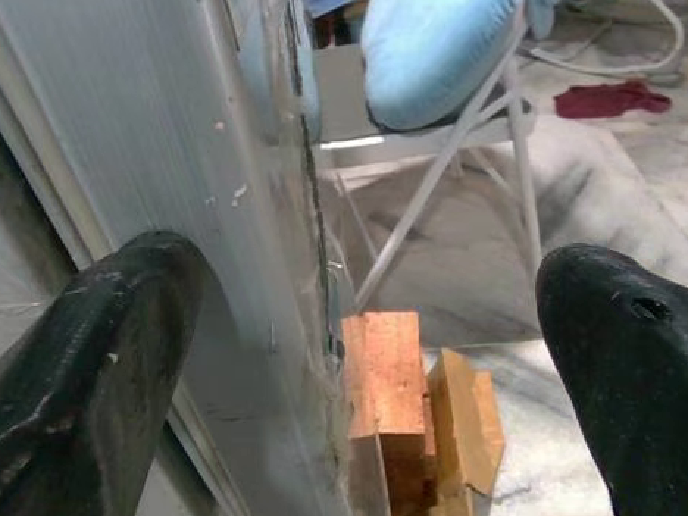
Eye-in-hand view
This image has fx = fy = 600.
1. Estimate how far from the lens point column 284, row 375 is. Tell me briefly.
The camera is 5.0 inches from point column 284, row 375.
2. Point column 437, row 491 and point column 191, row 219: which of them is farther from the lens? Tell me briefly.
It would be point column 437, row 491.
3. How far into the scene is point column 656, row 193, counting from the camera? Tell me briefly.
Looks like 53.0 inches.
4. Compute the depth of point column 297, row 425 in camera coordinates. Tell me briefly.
5.5 inches from the camera.
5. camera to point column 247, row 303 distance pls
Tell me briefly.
Close to 4.3 inches.
